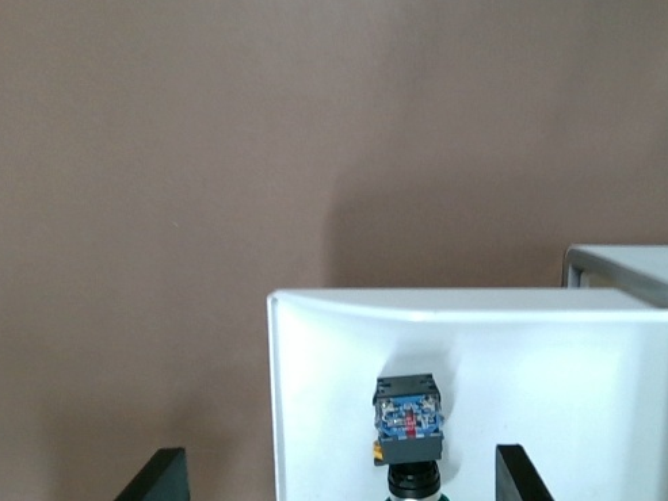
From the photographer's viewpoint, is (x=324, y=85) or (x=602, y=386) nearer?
(x=602, y=386)

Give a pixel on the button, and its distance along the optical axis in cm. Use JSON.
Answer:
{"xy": [412, 446], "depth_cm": 27.5}

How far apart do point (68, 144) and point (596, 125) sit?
356 millimetres

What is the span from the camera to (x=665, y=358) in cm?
27.9

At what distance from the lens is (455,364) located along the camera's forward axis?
0.964 ft

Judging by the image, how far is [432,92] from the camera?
0.346 meters

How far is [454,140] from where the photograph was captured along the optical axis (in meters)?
0.351

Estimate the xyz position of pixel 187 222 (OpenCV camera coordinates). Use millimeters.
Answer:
(-100, -19, 371)

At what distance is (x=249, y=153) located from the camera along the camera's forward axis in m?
0.360

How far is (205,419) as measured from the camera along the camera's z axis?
39.5 centimetres

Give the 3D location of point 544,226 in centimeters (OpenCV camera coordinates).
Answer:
(14.7, -1.7, 35.7)

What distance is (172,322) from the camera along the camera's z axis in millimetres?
384

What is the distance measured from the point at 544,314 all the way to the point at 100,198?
0.977ft

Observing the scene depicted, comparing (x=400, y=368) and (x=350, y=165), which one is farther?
(x=350, y=165)

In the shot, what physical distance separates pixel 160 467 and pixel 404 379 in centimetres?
17.6

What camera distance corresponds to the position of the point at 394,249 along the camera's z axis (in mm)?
366

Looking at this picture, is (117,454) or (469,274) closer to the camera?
(469,274)

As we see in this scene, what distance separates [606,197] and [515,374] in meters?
0.150
